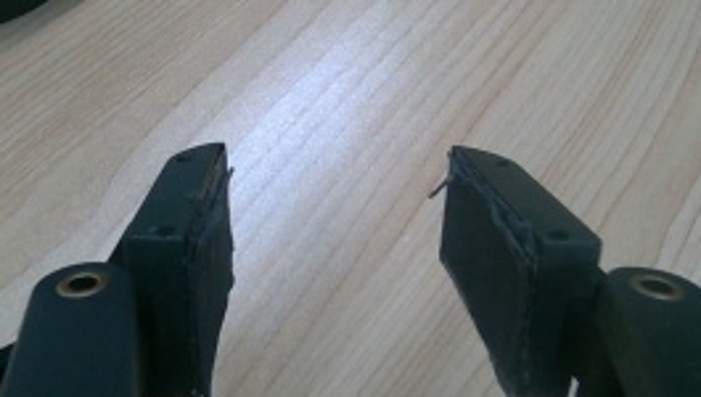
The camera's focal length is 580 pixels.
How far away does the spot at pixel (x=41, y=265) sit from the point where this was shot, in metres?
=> 0.145 m
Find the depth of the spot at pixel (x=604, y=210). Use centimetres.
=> 18.3 cm
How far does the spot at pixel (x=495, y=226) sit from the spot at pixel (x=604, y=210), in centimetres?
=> 11.0 cm
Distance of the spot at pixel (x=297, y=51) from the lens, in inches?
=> 7.3 in
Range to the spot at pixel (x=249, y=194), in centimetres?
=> 16.3 cm
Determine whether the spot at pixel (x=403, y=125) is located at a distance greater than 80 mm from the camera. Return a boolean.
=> true
